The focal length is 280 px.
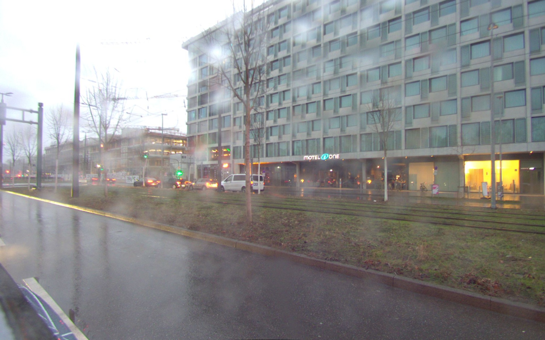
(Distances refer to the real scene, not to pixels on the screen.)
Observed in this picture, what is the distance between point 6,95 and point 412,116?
5297 cm

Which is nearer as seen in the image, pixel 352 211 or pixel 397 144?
pixel 352 211

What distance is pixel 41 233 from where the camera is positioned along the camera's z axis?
7.31 metres

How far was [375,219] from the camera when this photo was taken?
8438 mm

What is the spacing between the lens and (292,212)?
996cm

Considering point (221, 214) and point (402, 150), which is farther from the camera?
point (402, 150)

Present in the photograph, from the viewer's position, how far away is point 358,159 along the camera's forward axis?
127 feet

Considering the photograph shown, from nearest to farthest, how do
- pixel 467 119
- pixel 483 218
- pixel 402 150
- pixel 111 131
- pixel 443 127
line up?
pixel 483 218 < pixel 111 131 < pixel 443 127 < pixel 467 119 < pixel 402 150

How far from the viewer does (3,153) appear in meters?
33.8

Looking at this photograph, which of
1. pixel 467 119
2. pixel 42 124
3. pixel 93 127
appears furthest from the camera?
pixel 467 119

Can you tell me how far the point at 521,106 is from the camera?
91.3 feet

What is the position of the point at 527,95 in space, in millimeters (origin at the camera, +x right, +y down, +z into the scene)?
(25200, -6928, 27484)

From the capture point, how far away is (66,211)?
11.8 metres

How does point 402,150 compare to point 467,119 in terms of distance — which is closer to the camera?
point 467,119

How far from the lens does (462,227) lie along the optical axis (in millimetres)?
7225

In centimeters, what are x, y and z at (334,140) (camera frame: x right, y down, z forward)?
(962, -409, 4129)

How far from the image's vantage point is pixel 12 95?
3832 cm

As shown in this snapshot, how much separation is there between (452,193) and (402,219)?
2834 centimetres

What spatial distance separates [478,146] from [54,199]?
37689mm

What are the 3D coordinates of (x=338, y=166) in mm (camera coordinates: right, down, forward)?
(10636, -363, 42950)

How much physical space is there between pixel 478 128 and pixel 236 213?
104ft

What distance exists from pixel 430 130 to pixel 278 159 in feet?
74.8

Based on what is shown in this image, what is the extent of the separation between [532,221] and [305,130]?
37103mm
